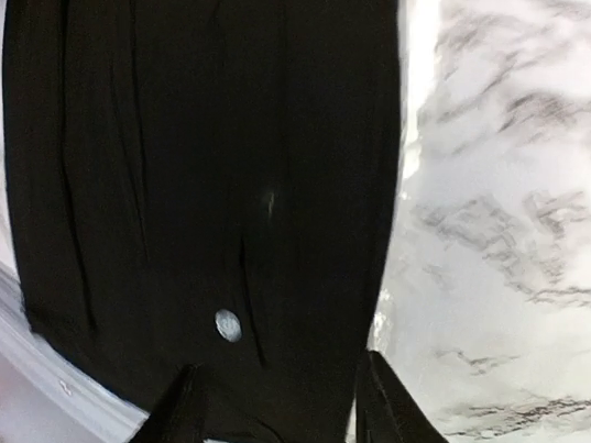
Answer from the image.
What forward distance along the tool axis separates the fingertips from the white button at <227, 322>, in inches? 2.3 inches ahead.
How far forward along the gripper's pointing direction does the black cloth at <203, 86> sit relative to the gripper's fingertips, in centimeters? About 8.8 centimeters.
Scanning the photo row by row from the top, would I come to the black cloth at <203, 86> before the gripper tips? Yes.
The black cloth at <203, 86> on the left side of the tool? yes
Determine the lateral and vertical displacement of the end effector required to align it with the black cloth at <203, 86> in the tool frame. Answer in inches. Aligning the claw with the black cloth at <203, 86> in the gripper's own frame takes 1.0 inches to the left and 2.4 inches up.
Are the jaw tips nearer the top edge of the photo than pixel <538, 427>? Yes.
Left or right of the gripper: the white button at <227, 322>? Easy: left.
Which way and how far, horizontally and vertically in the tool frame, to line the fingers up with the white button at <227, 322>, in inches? The gripper should go 0.7 inches to the left and 1.4 inches down.
